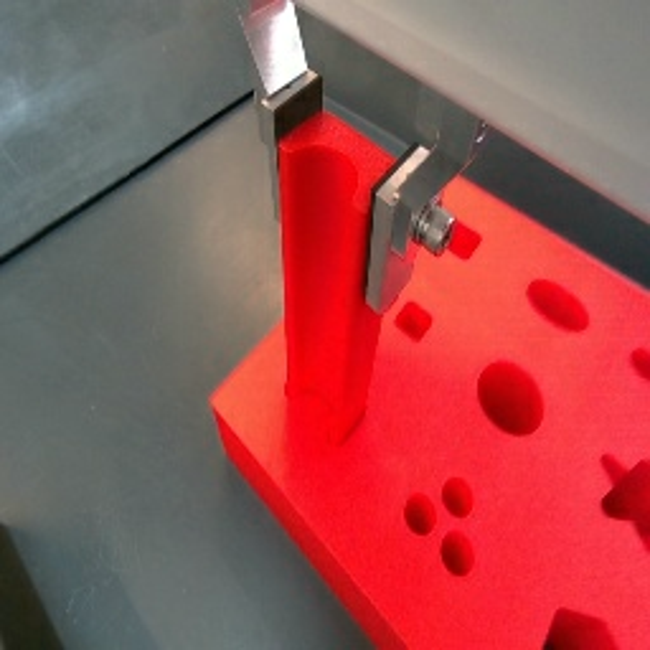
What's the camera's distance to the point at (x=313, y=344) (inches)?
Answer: 6.9
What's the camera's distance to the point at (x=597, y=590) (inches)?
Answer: 6.6
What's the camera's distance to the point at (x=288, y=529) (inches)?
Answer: 8.4
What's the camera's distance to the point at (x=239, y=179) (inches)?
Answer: 15.0
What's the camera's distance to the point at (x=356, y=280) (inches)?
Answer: 5.0
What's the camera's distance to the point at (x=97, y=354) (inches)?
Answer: 11.1
